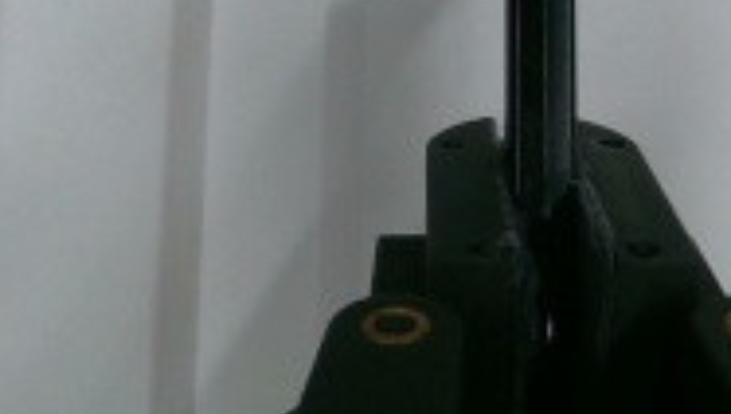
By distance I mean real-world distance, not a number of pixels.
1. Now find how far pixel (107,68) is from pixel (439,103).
About 53 millimetres apart.
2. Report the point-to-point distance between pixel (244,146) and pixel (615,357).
That's roughly 77 millimetres.
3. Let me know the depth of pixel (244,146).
Estimated at 137 millimetres.
